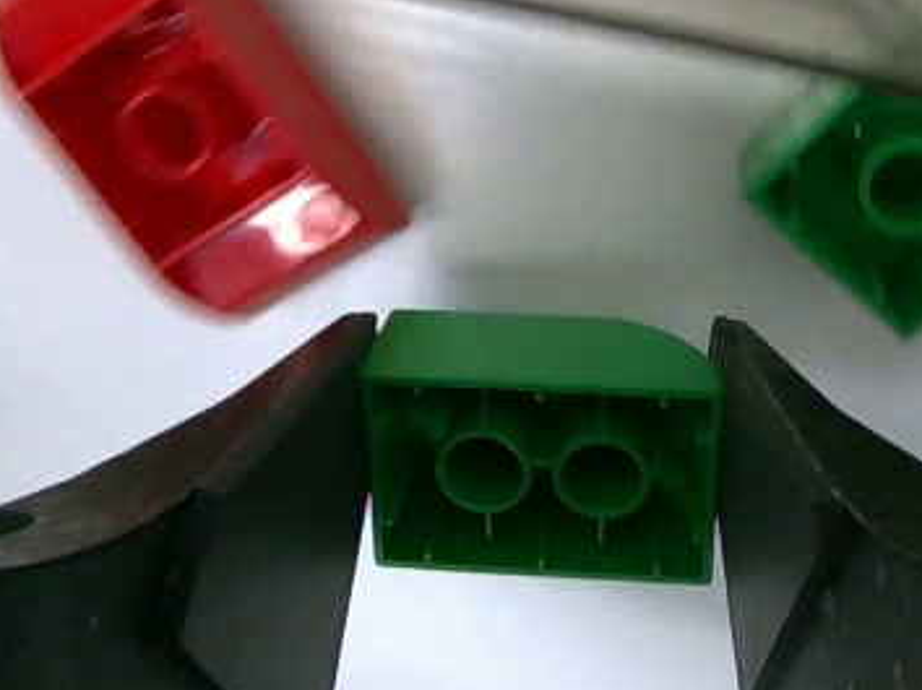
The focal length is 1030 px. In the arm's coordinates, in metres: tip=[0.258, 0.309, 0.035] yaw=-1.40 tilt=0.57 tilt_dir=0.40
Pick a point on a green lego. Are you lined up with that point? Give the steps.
Green lego: pixel (540, 443)
Going straight down, the gripper lands at: (542, 345)
Offset right in the picture ≈ 0.002 m
Offset up in the picture ≈ -0.006 m
Picture right, in the arm's axes = (cos(yaw), sin(yaw)) = (cos(-1.40), sin(-1.40)) = (0.170, -0.985)
Picture up, in the arm's axes = (-sin(yaw), cos(yaw)) = (0.985, 0.170)
Move = offset right × picture right + offset up × picture up = 0.002 × (0.170, -0.985) + (-0.006) × (0.985, 0.170) = (-0.006, -0.003) m
New position = tip + move = (0.258, 0.309) + (-0.006, -0.003) = (0.252, 0.306) m
Length of the move = √((-0.006)² + (-0.003)²) = 0.007 m
Lined up (within 0.02 m)? 0.007 < 0.02, so yes
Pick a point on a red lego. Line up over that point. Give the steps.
Red lego: pixel (139, 45)
Going straight down, the gripper lands at: (542, 345)
Offset right in the picture ≈ -0.055 m
Offset up in the picture ≈ 0.043 m
Picture right, in the arm's axes = (cos(yaw), sin(yaw)) = (cos(-1.40), sin(-1.40)) = (0.170, -0.985)
Picture up, in the arm's axes = (-sin(yaw), cos(yaw)) = (0.985, 0.170)
Move = offset right × picture right + offset up × picture up = -0.055 × (0.170, -0.985) + 0.043 × (0.985, 0.170) = (0.033, 0.061) m
New position = tip + move = (0.258, 0.309) + (0.033, 0.061) = (0.291, 0.370) m
Length of the move = √(0.033² + 0.061²) = 0.069 m
Lined up before the move (within 0.02 m)? 0.069 ≥ 0.02, so no
